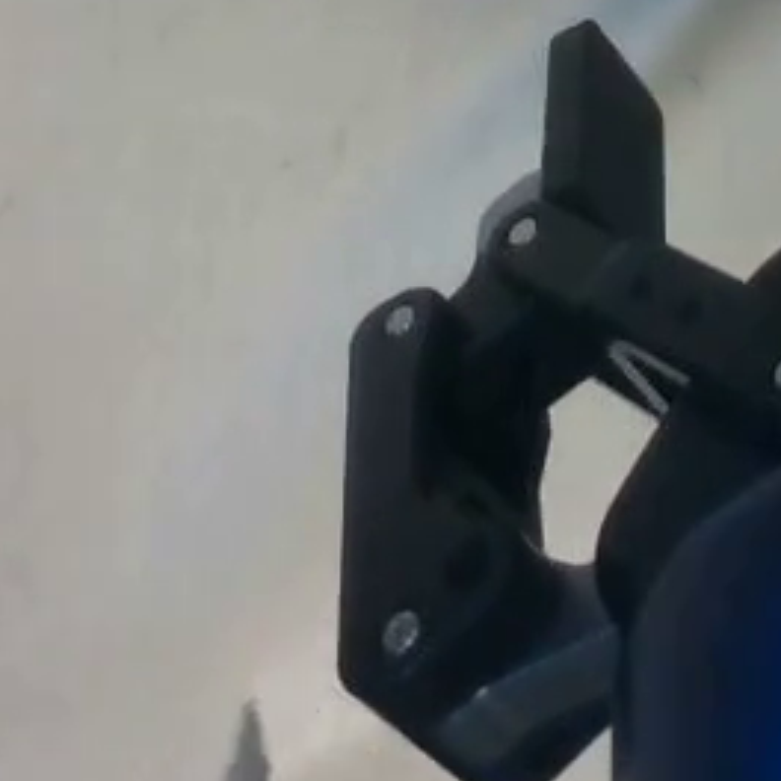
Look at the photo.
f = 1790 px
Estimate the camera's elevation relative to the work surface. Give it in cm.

It's 52.1 cm up.

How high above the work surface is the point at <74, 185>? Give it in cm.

Its height is 0.0 cm.

